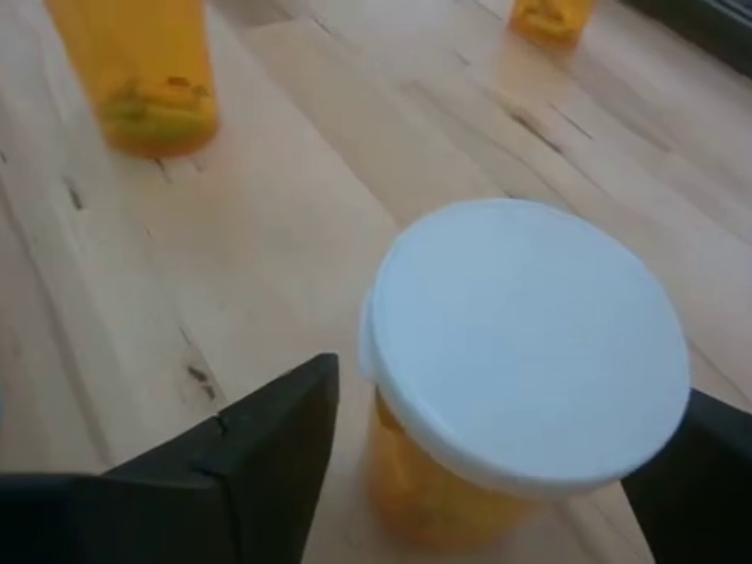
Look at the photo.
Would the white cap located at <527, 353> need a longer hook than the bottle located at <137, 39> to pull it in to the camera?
no
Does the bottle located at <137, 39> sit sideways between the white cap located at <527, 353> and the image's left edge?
yes
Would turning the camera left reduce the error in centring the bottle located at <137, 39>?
yes
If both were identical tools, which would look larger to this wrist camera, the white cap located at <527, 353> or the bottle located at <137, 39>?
the white cap
